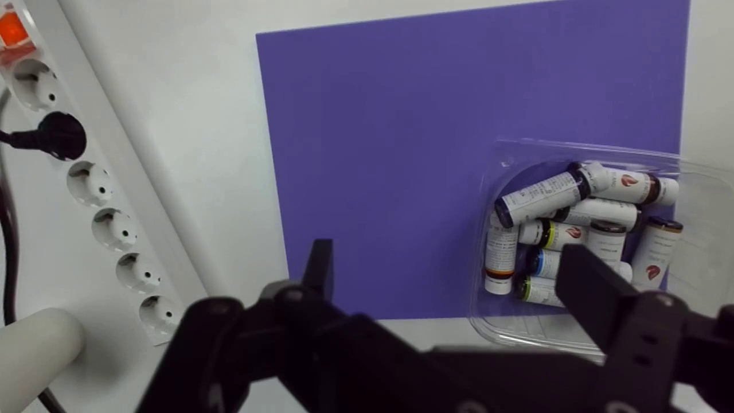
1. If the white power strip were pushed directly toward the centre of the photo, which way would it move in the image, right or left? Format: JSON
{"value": "right"}
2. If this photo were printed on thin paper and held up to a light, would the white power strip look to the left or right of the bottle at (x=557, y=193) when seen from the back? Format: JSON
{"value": "right"}
